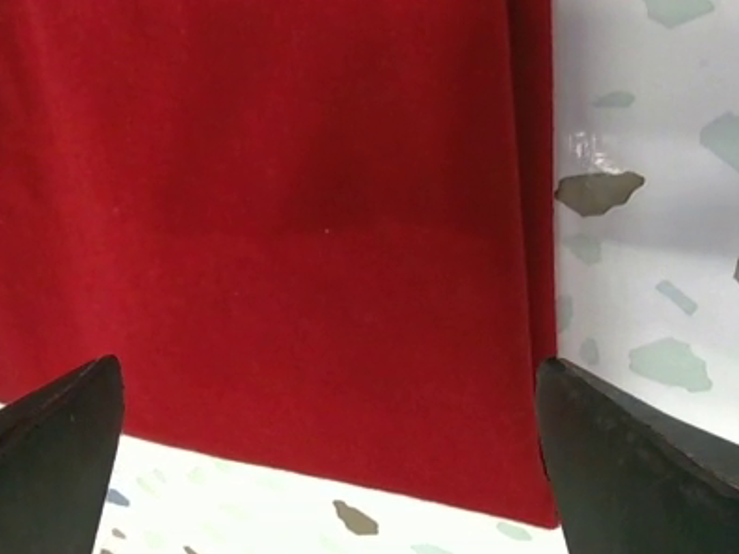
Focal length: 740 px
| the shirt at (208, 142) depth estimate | 182mm. |
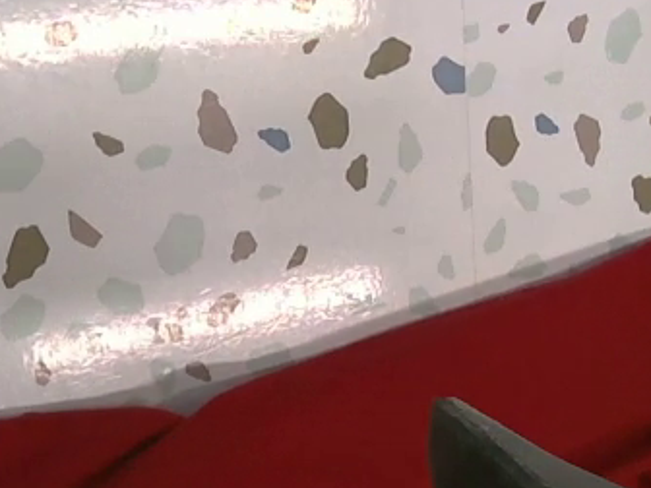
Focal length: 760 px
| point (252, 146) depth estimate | 253mm. |
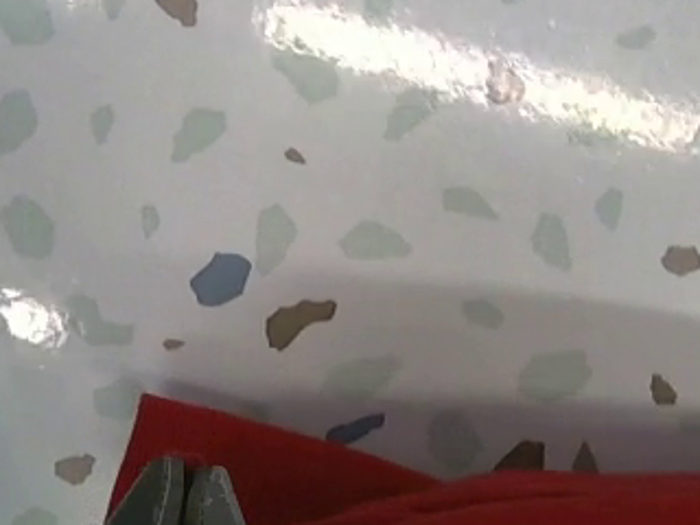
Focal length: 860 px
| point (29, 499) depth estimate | 214mm. |
